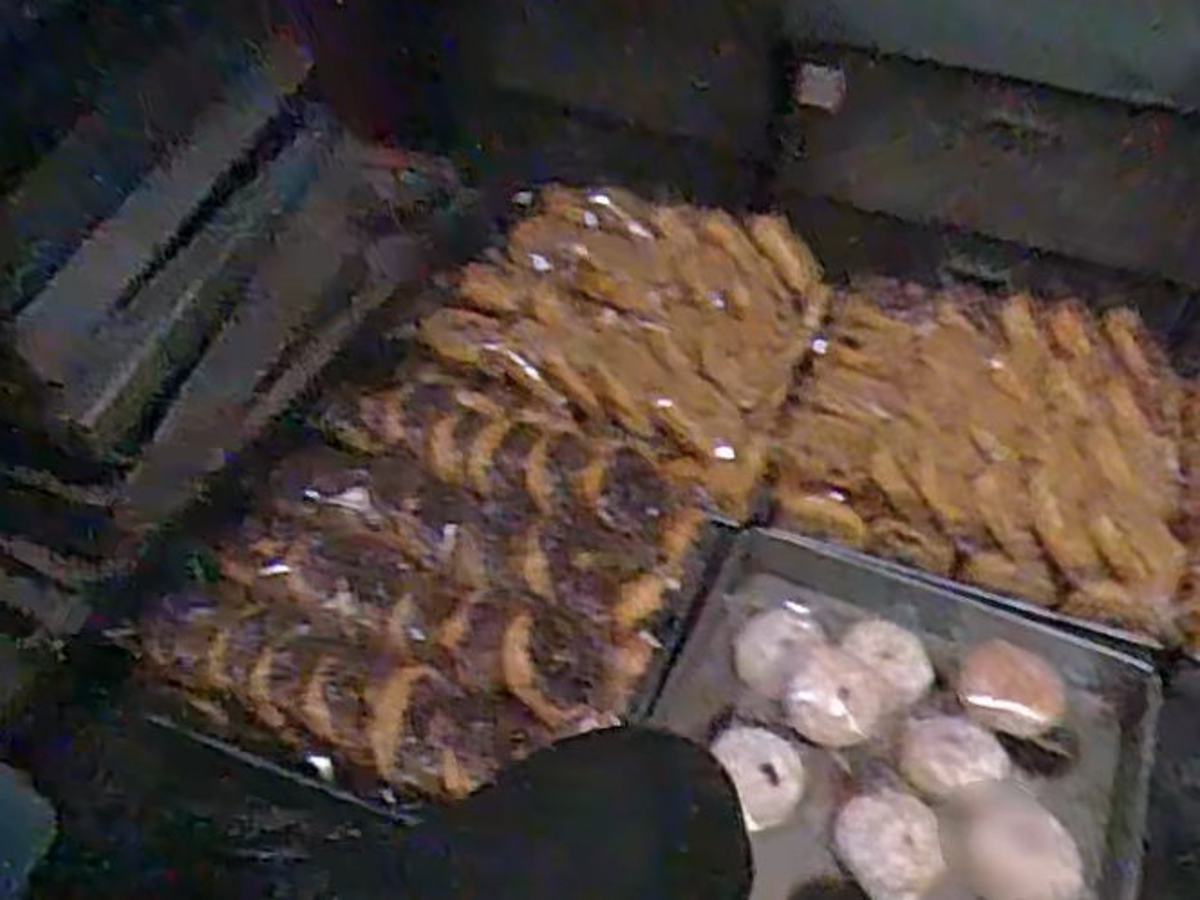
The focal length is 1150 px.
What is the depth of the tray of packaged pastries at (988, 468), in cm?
121.2
